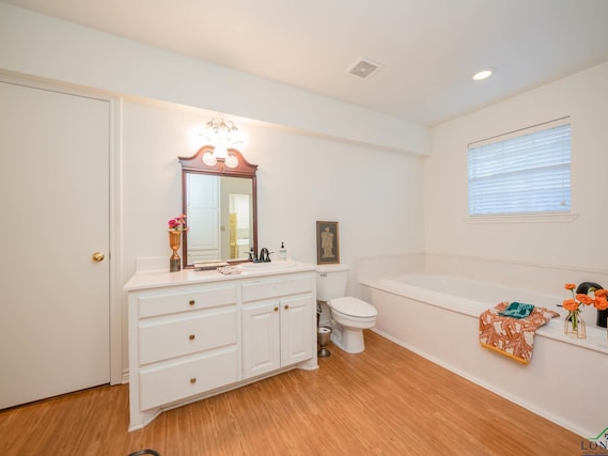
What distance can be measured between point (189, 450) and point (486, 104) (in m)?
3.98

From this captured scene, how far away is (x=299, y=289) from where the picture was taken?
6.81 ft

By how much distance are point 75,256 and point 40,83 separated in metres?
1.20

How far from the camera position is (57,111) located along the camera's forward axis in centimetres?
183

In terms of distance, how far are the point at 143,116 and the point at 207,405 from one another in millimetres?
2209

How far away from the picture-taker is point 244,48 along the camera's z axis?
1.96m

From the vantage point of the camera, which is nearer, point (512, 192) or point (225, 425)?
point (225, 425)

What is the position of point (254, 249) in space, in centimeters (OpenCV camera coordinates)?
(-46, 20, 241)

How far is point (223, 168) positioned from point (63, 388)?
2.00 metres

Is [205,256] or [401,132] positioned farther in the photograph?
[401,132]

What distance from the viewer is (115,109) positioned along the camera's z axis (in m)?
1.97

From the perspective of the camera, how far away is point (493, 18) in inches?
63.6

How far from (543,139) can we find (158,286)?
3.62 metres

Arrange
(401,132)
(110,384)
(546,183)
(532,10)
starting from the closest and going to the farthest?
(532,10)
(110,384)
(546,183)
(401,132)

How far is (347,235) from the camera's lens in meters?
3.04

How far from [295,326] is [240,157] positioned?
156cm

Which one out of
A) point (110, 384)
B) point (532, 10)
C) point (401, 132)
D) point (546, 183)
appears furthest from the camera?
point (401, 132)

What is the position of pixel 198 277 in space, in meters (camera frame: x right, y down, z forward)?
(-0.73, 0.34, 1.79)

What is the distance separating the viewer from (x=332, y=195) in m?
2.93

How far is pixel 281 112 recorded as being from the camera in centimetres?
242

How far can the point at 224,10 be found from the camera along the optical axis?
1620 millimetres

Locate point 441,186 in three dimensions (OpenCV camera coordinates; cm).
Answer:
(189, -57, 339)

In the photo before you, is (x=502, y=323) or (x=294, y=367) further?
(x=294, y=367)
